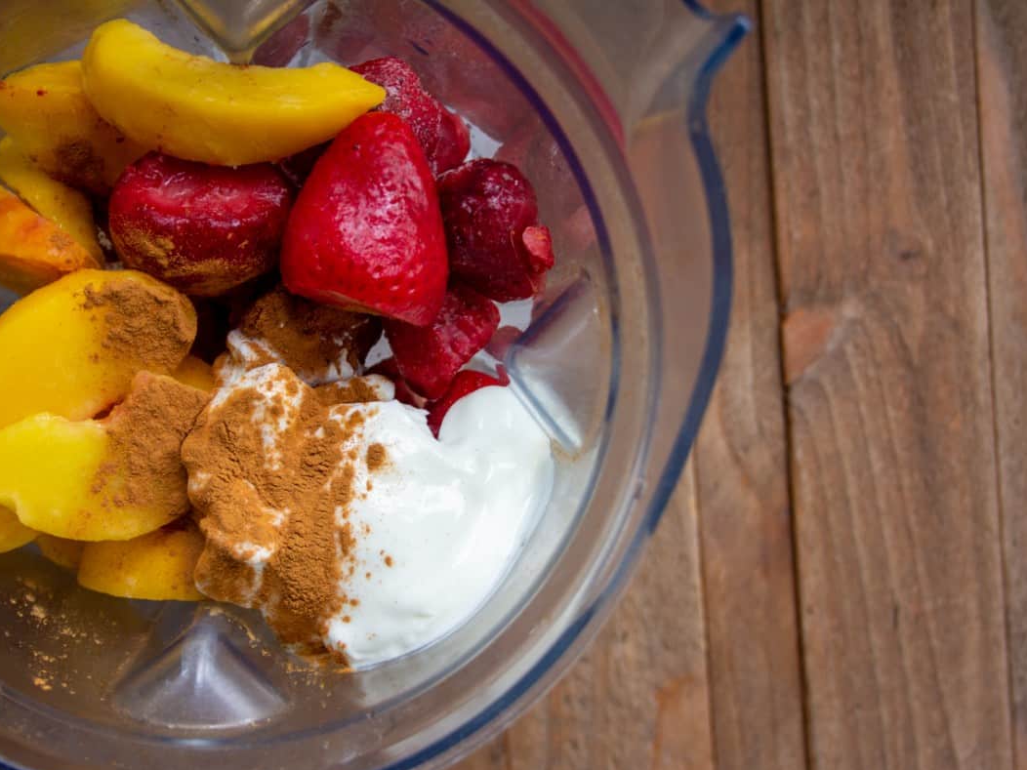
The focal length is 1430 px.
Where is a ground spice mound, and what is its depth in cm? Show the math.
Location: (276, 498)
Edges: (276, 364), (281, 640)
Size in pixels = √((281 − 276)² + (640 − 364)²) = 276 px
True size ≈ 5.9 cm
Depth = focal length × true size / size in pixels = 1430 × 5.9 / 276 = 30.6 cm
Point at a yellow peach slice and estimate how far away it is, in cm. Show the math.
Location: (216, 99)
Edges: (84, 80), (382, 101)
Size in pixels = √((382 − 84)² + (101 − 80)²) = 299 px
True size ≈ 6.1 cm
Depth = focal length × true size / size in pixels = 1430 × 6.1 / 299 = 29.2 cm
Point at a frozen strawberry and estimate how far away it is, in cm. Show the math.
Location: (370, 226)
Edges: (368, 113), (372, 312)
Size in pixels = √((372 − 368)² + (312 − 113)²) = 199 px
True size ≈ 4.2 cm
Depth = focal length × true size / size in pixels = 1430 × 4.2 / 199 = 30.2 cm
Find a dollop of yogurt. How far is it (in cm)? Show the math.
Location: (384, 510)
Edges: (190, 493), (535, 517)
Size in pixels = √((535 − 190)² + (517 − 493)²) = 346 px
True size ≈ 7.5 cm
Depth = focal length × true size / size in pixels = 1430 × 7.5 / 346 = 31.0 cm
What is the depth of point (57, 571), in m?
0.32
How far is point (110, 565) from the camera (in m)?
0.31
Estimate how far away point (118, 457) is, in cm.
29.8
